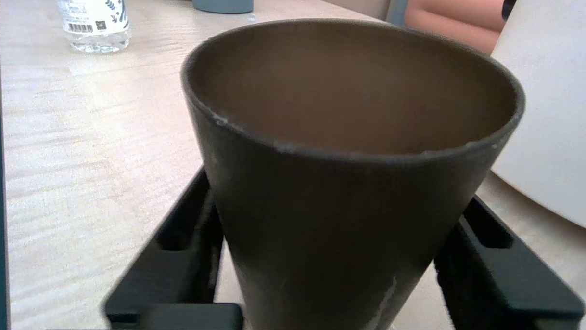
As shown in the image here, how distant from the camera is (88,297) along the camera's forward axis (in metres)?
0.154

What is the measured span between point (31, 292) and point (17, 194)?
0.087 meters

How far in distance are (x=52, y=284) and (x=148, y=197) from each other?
0.075m

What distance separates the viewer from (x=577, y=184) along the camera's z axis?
19.9 centimetres

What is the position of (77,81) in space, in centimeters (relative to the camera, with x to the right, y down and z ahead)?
(-25.0, -9.7, 36.7)

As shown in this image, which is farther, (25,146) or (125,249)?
(25,146)

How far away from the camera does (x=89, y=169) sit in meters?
0.238

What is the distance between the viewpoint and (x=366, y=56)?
109 mm

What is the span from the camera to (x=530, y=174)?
218mm

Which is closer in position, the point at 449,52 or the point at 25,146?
the point at 449,52

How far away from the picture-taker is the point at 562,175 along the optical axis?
203mm

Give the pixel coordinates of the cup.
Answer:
(350, 184)

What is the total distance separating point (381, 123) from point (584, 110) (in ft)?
0.518

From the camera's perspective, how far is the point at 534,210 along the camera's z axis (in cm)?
24.8

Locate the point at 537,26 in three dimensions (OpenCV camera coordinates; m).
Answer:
(0.160, -0.090, 0.206)

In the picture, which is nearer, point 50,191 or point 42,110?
point 50,191

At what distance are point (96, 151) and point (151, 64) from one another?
0.216 metres

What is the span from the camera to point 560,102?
19.6 cm
